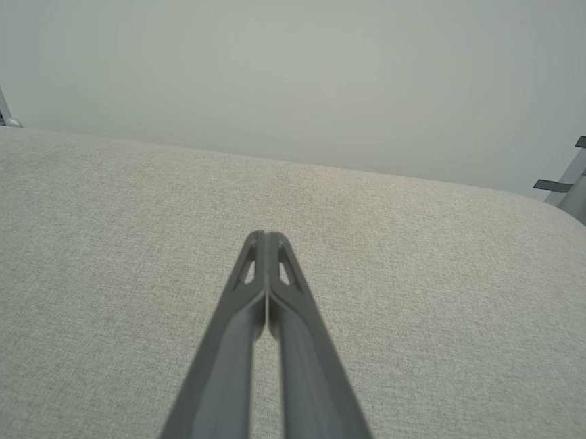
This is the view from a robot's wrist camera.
<question>what depth is the spot at pixel [51, 323] at
I need it in centimetres. Digits only.</question>
<answer>21.7</answer>
<question>Need the farther of the spot at pixel [62, 350] and the spot at pixel [468, 279] from the camera.</question>
<answer>spot at pixel [468, 279]</answer>
<question>Looking at this photo, what's the depth of the spot at pixel [90, 1]? I need it in centimetres. Digits only.</question>
<answer>52.8</answer>
<question>Relative to the spot at pixel [520, 358], how far back does the spot at pixel [280, 75] sit? I need it in centimetres. Digits only.</question>
<answer>31.7</answer>
<question>How far away from the viewer does the spot at pixel [160, 48] sit? I need it in centimetres. Digits only.</question>
<answer>57.0</answer>
<question>If I drew a straight line from the spot at pixel [90, 1] to the spot at pixel [280, 75], how long would it be? I need it in centimetres. Digits only.</question>
<answer>36.3</answer>
<question>Measure the spot at pixel [520, 358] to the spot at pixel [468, 279], straight line. I need it in centimetres. Digits only.</question>
<answer>7.5</answer>
